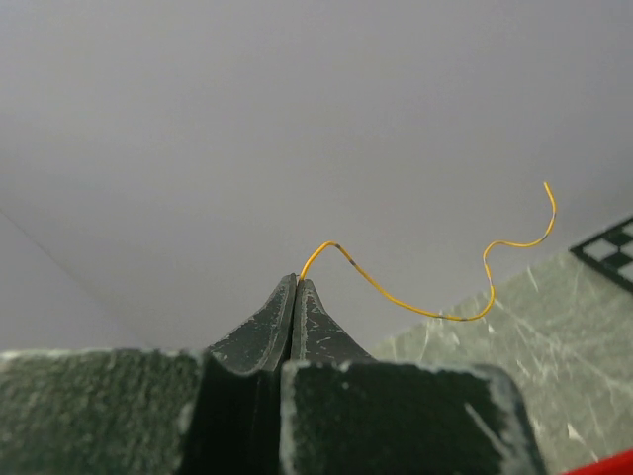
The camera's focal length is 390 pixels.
The camera depth at pixel <88, 182> is 55.0 cm.
Along the camera's viewing axis, pixel <348, 302> is 70.3 cm out.
Looking through the camera, pixel <216, 77> is about 50.8 cm away.
Seen from the camera, pixel <87, 327> lies at a depth of 58.2 cm.
